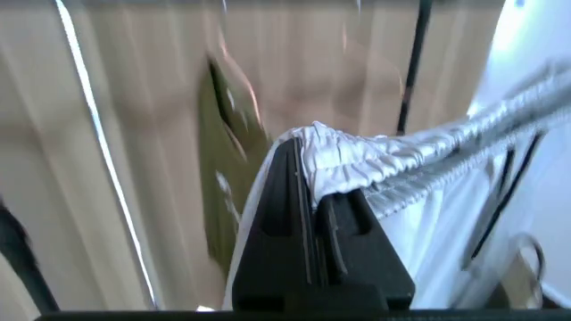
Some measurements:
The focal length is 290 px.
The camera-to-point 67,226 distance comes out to 63.9 cm.
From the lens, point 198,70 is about 61.4 cm away.
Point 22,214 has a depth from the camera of 60.1 cm.
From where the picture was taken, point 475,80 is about 104.3 cm away.
